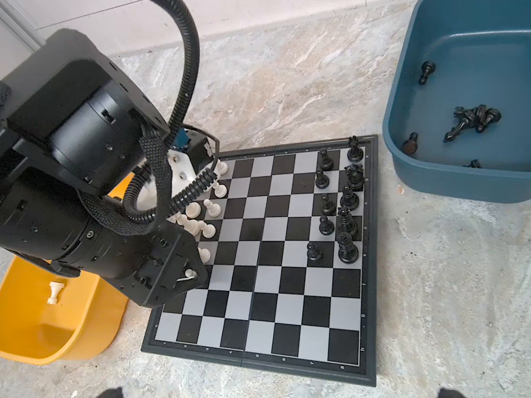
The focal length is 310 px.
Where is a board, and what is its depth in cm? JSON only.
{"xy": [280, 313], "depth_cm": 31.8}
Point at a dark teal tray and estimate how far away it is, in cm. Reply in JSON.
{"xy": [507, 29], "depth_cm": 37.8}
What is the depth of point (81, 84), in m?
0.164
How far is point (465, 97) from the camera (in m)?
0.368
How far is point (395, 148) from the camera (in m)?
0.299
